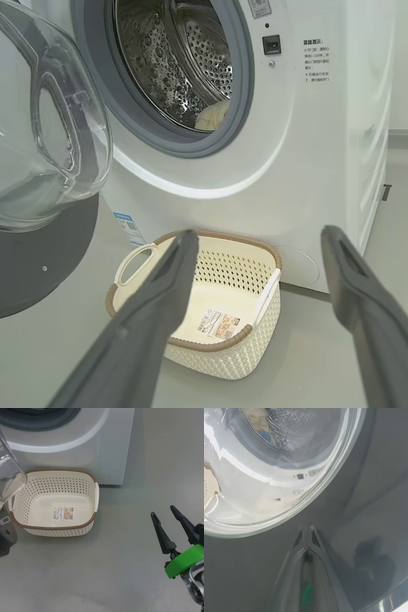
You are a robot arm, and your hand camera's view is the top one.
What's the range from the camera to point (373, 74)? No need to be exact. ~0.42 meters
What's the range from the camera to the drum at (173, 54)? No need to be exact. ~0.73 meters
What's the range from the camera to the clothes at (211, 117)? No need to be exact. ~0.68 meters
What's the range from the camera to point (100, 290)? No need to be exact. ~0.80 meters
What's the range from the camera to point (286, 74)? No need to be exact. ~0.37 meters
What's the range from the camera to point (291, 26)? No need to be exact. ~0.32 meters
